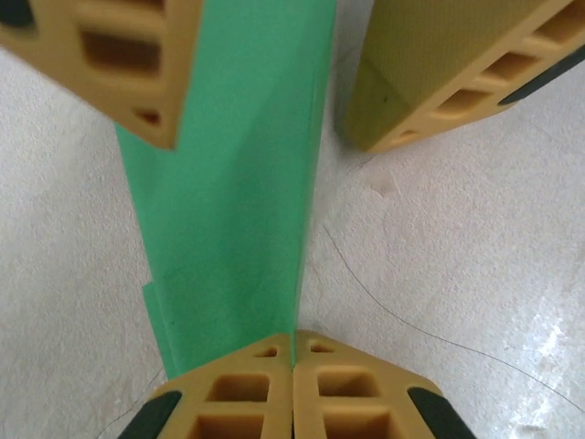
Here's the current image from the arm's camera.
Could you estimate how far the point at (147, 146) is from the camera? 12.0 cm
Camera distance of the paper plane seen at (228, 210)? 10.9 cm
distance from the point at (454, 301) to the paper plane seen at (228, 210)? 6.9 cm
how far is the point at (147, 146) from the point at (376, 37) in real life 8.0 cm
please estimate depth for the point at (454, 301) 9.6 cm
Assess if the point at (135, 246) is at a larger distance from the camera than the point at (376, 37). yes
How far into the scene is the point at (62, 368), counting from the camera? 10.3 cm
